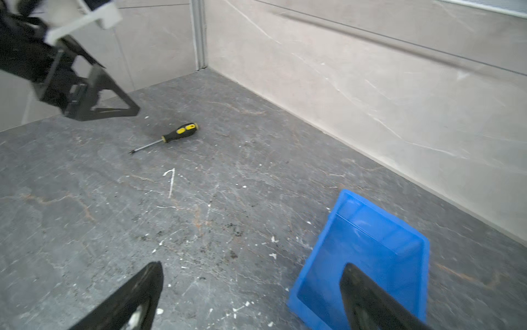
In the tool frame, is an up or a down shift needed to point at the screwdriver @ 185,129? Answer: In the end effector's frame, pointing straight at the screwdriver @ 185,129 requires the gripper to move down.
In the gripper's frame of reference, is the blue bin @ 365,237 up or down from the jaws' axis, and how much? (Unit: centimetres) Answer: For the arm to point straight at the blue bin @ 365,237, its up/down shift in gripper coordinates is 16.3 centimetres down.
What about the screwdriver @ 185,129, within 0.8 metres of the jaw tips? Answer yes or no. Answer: Yes.
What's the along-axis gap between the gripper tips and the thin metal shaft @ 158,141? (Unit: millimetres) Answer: 346 millimetres in the pointing direction.
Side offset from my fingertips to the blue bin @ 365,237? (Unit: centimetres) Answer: 19.7 centimetres right to line up with the blue bin @ 365,237.
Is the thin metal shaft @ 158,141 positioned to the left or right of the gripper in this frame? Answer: Left, that's it.
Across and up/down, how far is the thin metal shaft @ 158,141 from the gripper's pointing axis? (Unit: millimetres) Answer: The in-plane displacement from the gripper axis to the thin metal shaft @ 158,141 amounts to 217 millimetres left and 61 millimetres down.
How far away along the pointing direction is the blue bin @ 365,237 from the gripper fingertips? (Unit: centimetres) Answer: That'd be 16.8 centimetres.
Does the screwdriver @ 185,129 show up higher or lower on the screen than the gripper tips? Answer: In the picture, the screwdriver @ 185,129 appears higher than the gripper tips.
